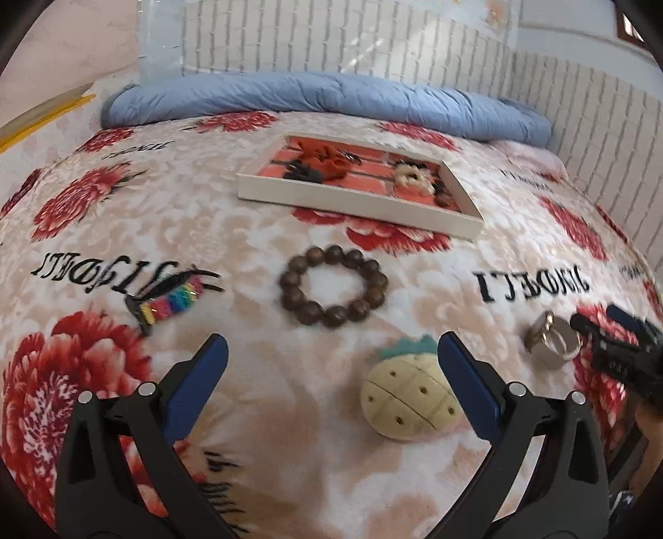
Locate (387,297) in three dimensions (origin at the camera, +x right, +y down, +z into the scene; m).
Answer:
(0.050, 0.030, 0.226)

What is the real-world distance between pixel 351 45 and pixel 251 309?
1.331 metres

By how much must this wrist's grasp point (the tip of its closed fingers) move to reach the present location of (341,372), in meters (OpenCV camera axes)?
(0.007, 0.040, 0.037)

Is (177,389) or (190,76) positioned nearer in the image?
(177,389)

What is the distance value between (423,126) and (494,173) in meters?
0.385

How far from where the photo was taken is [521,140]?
77.9cm

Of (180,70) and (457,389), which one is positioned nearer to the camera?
(457,389)

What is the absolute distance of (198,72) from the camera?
0.911 m

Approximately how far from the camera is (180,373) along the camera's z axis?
7.2cm

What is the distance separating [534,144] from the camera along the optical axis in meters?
0.779

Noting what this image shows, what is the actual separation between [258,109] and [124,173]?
55.3cm

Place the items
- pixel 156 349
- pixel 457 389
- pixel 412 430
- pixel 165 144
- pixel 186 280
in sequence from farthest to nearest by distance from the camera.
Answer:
1. pixel 165 144
2. pixel 186 280
3. pixel 156 349
4. pixel 412 430
5. pixel 457 389

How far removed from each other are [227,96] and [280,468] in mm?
975

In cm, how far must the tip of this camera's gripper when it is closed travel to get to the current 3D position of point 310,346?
5.9

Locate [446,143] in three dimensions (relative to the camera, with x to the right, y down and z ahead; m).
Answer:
(0.368, -0.387, 0.701)

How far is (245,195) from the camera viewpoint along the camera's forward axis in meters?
0.312

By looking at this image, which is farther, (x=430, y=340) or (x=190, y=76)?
(x=190, y=76)

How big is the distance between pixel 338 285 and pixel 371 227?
0.107 m

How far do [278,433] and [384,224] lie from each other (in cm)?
26.2

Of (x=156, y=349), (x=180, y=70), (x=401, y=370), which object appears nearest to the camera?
(x=401, y=370)

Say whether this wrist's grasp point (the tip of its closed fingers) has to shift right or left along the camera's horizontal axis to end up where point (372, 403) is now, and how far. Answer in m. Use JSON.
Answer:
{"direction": "right", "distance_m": 0.023}

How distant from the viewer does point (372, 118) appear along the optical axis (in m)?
0.811

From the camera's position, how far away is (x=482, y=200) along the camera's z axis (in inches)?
16.49

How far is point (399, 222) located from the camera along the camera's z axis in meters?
0.313

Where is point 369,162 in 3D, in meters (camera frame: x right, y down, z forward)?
(0.073, -0.194, 0.462)

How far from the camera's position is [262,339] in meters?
0.180

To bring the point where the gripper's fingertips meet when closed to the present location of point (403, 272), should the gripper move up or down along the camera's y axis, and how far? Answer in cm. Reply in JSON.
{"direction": "up", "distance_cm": 2.7}
